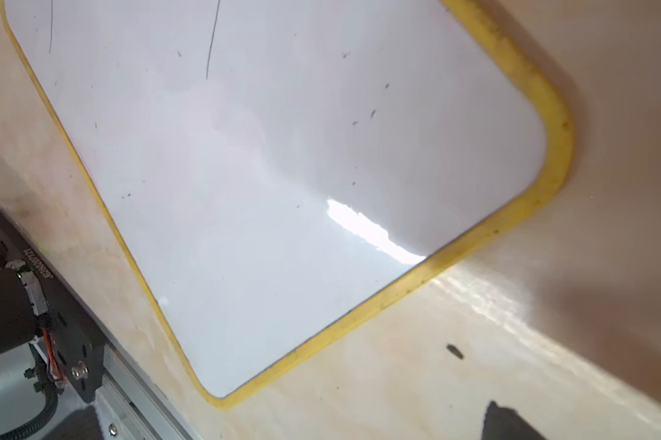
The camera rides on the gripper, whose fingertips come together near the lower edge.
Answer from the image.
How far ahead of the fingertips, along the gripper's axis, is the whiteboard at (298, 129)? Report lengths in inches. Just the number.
3.4
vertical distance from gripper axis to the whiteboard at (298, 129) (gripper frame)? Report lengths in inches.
1.8 up
